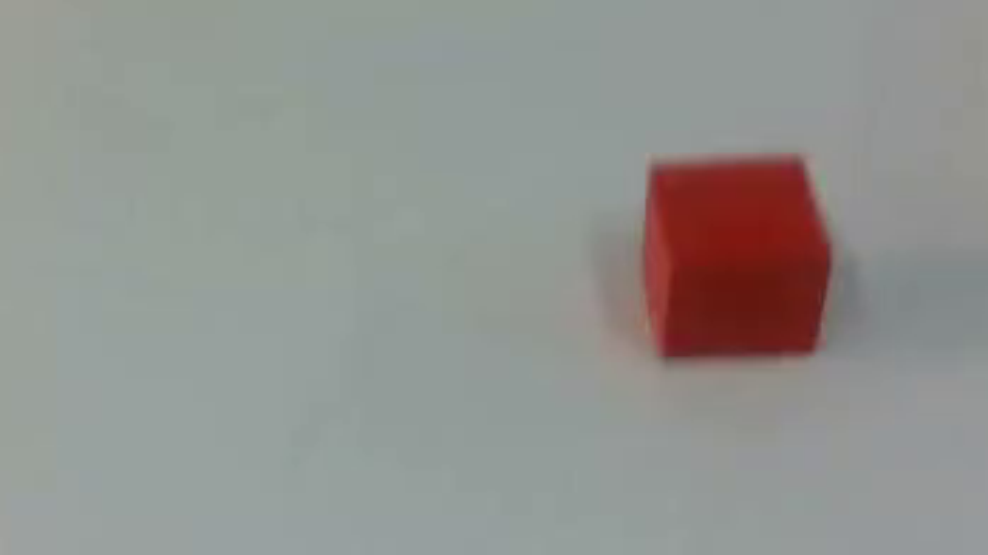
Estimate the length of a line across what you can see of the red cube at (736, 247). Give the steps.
Real size ≈ 6.2 cm
Edges: (733, 161), (741, 353)
Size in the image = √((741 − 733)² + (353 − 161)²) = 192 px
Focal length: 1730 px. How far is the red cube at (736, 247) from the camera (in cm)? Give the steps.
Distance from the camera = focal length × real size / size in the image = 1730 × 6.2 / 192 = 55.9 cm
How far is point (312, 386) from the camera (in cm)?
57.2
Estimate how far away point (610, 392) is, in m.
0.560
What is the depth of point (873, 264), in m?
0.594
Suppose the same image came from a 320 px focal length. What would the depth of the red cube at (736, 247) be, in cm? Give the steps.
Distance from the camera = focal length × real size / size in the image = 320 × 6.2 / 192 = 10.3 cm
